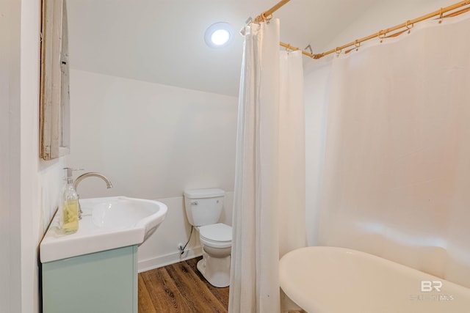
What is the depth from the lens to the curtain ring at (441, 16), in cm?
110.2
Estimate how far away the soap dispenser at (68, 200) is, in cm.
84.2
